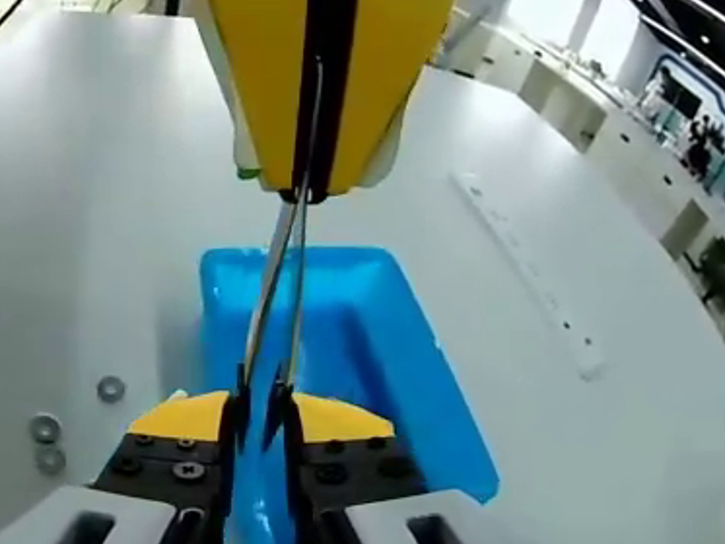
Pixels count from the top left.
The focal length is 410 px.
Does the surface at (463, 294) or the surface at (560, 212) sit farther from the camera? The surface at (560, 212).
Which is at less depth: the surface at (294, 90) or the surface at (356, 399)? The surface at (294, 90).
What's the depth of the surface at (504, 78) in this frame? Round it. 2.85 metres.
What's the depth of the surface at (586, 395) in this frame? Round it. 0.33 metres.
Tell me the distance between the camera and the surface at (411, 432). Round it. 0.23 metres.
